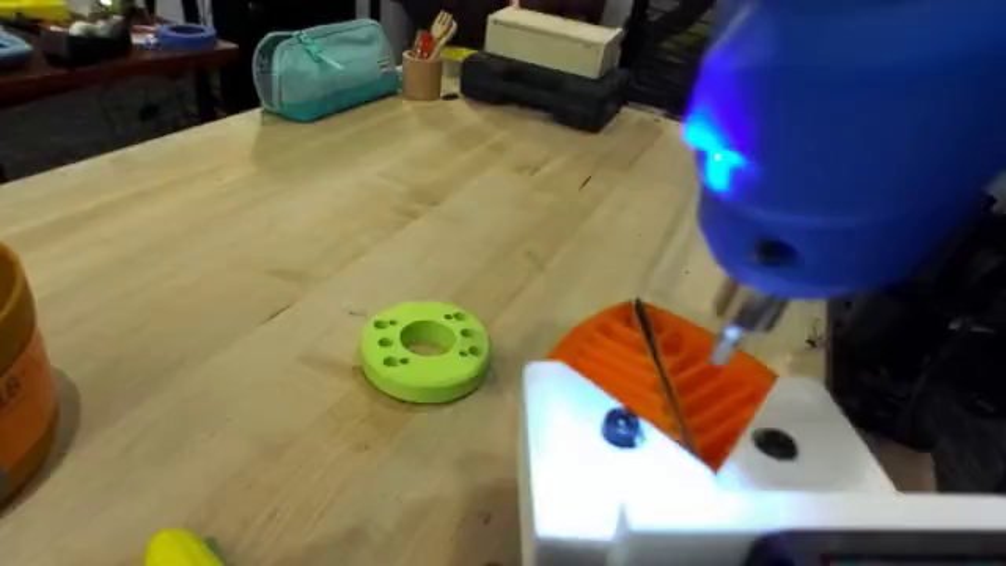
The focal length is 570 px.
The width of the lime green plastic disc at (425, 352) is 8cm.
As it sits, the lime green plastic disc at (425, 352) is 2cm tall.
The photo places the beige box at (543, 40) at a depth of 86cm.
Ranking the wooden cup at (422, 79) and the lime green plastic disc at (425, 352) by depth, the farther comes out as the wooden cup.
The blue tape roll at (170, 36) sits 115cm from the camera.
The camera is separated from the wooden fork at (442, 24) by 86cm.
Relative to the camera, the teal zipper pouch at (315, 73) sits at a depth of 70cm.
